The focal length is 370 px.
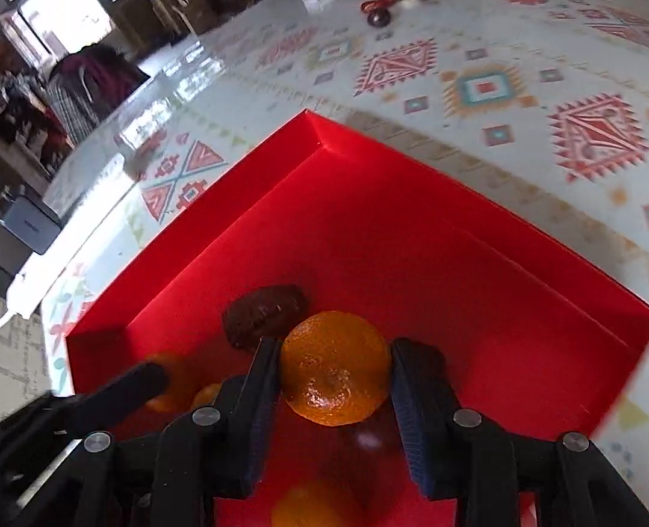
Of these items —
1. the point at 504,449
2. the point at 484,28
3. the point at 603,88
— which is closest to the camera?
the point at 504,449

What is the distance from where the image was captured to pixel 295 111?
30.4 cm

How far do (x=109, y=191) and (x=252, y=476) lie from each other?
363mm

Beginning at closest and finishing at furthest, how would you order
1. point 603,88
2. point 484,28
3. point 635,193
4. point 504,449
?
point 504,449 < point 635,193 < point 603,88 < point 484,28

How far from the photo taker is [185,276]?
239 mm

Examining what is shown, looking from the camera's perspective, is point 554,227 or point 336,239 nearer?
point 554,227

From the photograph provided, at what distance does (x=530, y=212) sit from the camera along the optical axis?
0.17m

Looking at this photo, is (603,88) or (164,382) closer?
(164,382)

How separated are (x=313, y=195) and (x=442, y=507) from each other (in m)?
0.19

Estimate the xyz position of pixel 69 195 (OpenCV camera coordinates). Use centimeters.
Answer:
(-37.4, -9.5, 44.2)

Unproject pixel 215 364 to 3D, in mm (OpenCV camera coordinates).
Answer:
(-60, 56, 192)

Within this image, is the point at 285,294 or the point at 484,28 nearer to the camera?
the point at 285,294

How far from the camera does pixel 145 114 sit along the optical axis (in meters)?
0.47

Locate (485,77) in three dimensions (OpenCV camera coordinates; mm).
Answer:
(125, -144, 241)

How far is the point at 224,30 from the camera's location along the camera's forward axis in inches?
22.89

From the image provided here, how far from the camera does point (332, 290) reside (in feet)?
0.62

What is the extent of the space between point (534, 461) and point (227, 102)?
40.9 centimetres

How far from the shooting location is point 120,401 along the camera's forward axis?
5.75 inches

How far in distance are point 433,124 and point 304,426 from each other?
203mm

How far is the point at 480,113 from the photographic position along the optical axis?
22.2cm

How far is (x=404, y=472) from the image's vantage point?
0.13 metres

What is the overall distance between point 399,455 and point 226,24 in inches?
30.04

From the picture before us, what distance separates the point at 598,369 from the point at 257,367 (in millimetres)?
134
